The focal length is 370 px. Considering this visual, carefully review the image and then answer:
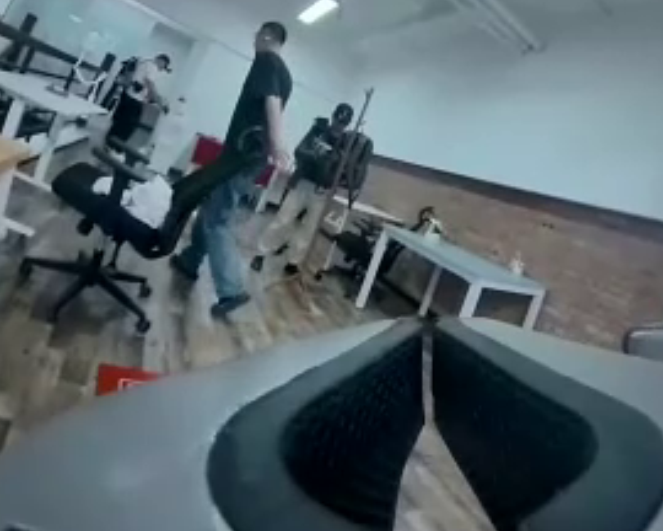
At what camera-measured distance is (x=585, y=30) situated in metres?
2.160

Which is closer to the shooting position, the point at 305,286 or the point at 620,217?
the point at 620,217

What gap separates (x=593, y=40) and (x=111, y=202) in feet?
11.166

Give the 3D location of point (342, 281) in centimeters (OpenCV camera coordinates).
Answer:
(10.5, 15.7, 375.3)

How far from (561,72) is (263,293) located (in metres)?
2.979

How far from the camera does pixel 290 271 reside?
138.56 inches

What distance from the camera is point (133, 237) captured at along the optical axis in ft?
5.274

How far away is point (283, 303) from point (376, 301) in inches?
41.85

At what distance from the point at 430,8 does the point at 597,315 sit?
3.668 metres

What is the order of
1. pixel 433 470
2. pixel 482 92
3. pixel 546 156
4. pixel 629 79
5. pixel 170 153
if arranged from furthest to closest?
1. pixel 170 153
2. pixel 482 92
3. pixel 546 156
4. pixel 629 79
5. pixel 433 470

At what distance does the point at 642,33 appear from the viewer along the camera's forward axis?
5.675 feet

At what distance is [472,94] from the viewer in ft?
10.788

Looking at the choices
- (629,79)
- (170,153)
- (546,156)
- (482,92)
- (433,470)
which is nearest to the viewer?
(433,470)

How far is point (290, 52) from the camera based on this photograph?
17.593 feet

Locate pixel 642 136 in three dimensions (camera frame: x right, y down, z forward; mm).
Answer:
(2052, -728, 1818)

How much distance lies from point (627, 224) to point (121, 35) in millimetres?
6990

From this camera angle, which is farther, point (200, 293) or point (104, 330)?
point (200, 293)

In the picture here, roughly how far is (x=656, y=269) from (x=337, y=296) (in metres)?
2.436

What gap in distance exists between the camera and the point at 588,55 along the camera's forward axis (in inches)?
84.98

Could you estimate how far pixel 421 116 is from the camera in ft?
13.074

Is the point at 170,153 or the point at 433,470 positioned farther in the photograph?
the point at 170,153

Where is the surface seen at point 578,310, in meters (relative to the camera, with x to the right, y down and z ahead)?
(1.621, 0.407, 2.249)

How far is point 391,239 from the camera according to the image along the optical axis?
3.350 meters
